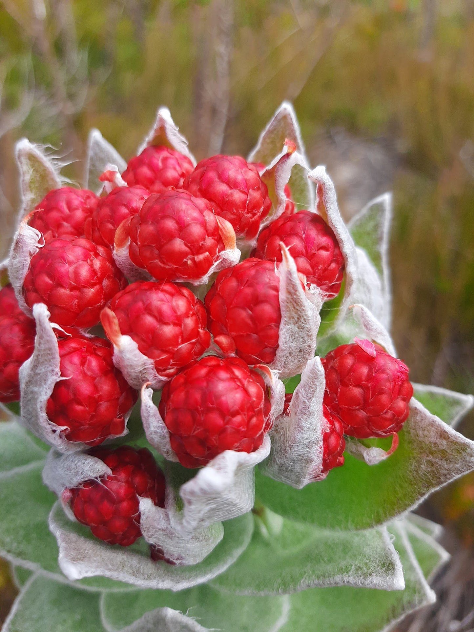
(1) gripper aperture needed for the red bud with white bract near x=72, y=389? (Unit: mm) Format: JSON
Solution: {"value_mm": 18}
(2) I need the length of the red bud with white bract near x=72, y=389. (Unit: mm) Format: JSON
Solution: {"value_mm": 25}
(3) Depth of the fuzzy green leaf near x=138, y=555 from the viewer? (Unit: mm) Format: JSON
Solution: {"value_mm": 126}
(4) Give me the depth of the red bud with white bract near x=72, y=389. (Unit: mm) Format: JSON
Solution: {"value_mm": 112}
